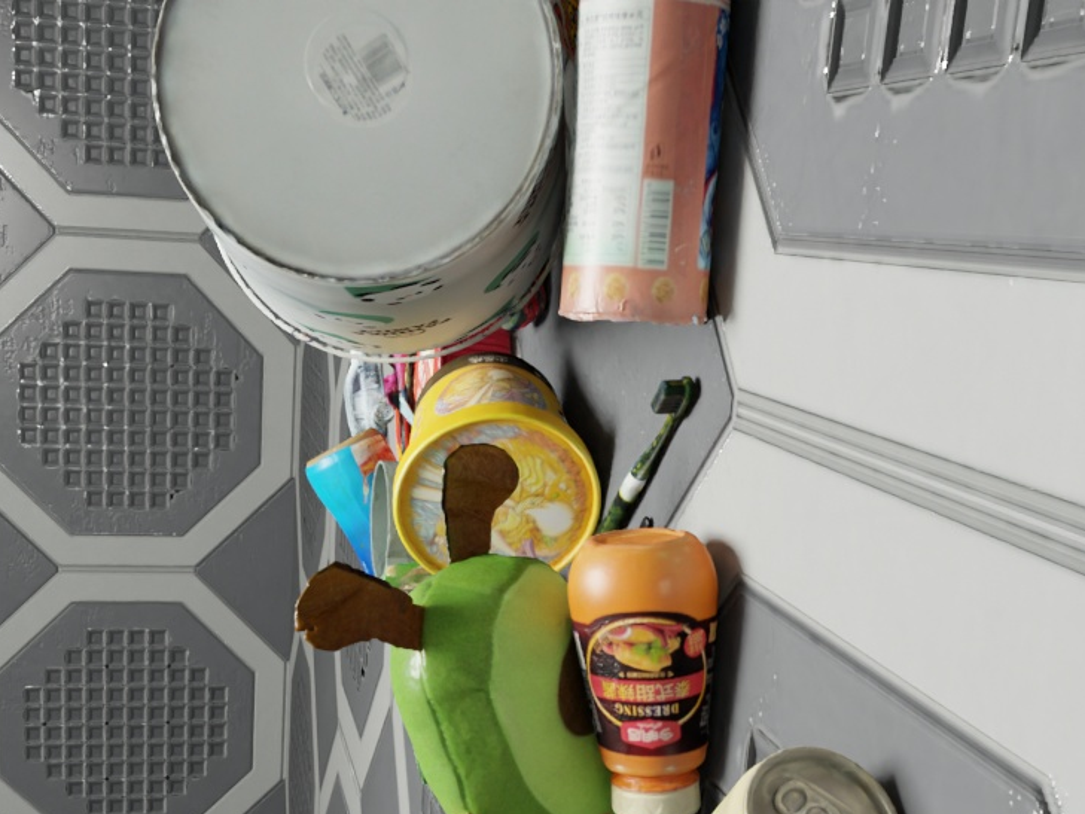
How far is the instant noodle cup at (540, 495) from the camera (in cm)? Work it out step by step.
Edge pixels: (498, 355), (498, 553)
True size ≈ 11.9 cm
Size in pixels = 553 - 355 = 198 px
Focal length ≈ 1370 px
Distance from the camera = focal length × true size / size in pixels = 1370 × 11.9 / 198 = 82.3 cm
